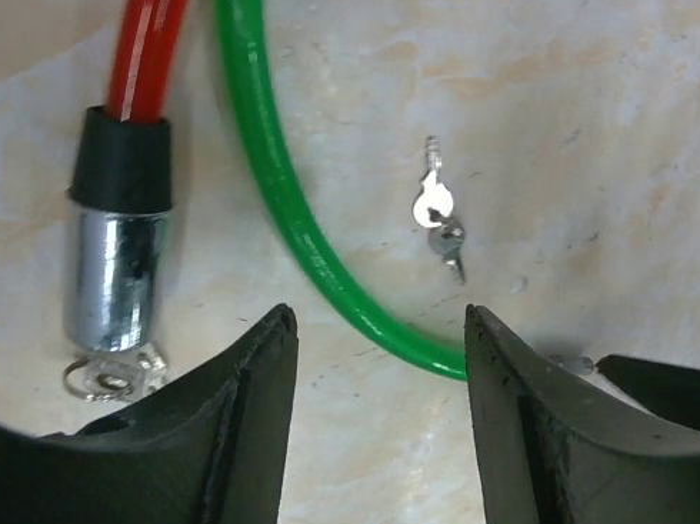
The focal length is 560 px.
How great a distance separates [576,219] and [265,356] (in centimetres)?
17.3

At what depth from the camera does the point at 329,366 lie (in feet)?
0.696

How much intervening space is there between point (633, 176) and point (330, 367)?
0.157 m

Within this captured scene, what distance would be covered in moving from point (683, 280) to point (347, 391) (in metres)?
0.200

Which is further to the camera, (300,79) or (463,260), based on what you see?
(463,260)

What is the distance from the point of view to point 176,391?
0.093 metres

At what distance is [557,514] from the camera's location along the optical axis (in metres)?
0.070

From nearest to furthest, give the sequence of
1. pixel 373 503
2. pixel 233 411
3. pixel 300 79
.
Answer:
pixel 233 411 → pixel 300 79 → pixel 373 503

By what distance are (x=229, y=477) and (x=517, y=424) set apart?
0.150 ft

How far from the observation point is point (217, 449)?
3.15 inches

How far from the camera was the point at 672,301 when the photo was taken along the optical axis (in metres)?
0.297

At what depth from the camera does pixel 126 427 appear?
76mm

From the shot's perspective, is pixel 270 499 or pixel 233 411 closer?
pixel 233 411

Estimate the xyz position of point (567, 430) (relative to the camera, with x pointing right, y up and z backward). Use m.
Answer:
(0.028, -0.022, -0.070)

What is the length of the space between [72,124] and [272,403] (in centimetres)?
8.8

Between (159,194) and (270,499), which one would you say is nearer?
(270,499)

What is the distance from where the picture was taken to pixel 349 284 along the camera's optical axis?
0.623 feet

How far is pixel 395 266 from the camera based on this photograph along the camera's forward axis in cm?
20.5

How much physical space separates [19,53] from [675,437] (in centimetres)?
15.1

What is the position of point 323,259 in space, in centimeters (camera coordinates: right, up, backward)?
(-0.8, 0.1, -18.1)

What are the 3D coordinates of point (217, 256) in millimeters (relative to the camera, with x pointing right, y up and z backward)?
(-41, 2, -175)

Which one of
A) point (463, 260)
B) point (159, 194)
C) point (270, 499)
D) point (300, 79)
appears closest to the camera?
point (270, 499)

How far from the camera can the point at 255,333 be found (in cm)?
12.5
